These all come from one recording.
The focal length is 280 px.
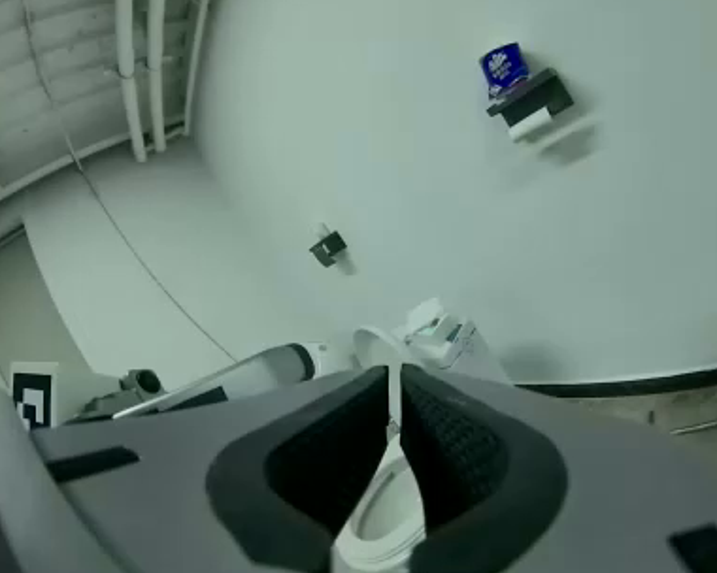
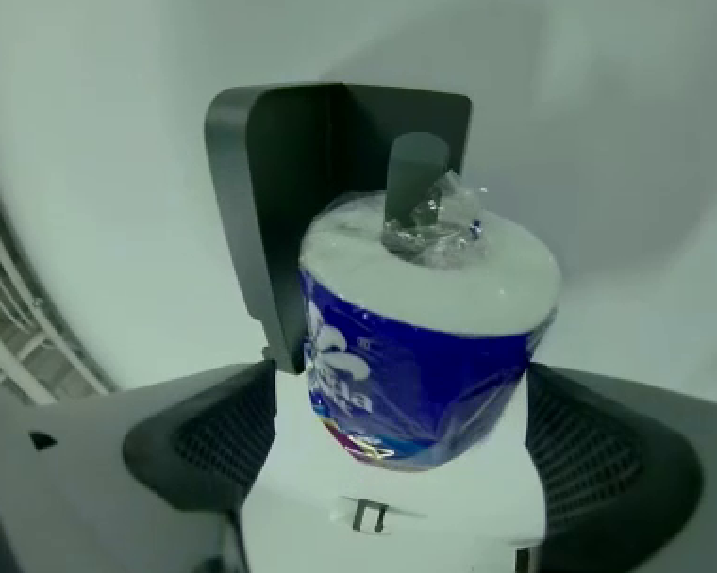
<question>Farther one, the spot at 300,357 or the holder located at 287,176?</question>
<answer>the spot at 300,357</answer>
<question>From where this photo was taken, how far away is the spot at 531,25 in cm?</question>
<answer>9 centimeters</answer>
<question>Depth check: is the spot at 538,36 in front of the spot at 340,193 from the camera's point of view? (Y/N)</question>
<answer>Y</answer>
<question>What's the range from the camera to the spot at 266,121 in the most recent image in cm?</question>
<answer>9 centimeters</answer>
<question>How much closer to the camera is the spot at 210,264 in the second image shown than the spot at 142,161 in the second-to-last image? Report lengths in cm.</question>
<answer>166 centimeters</answer>
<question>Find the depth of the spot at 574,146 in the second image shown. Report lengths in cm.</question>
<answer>12 centimeters</answer>
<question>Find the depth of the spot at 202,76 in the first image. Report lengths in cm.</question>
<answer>151 centimeters</answer>
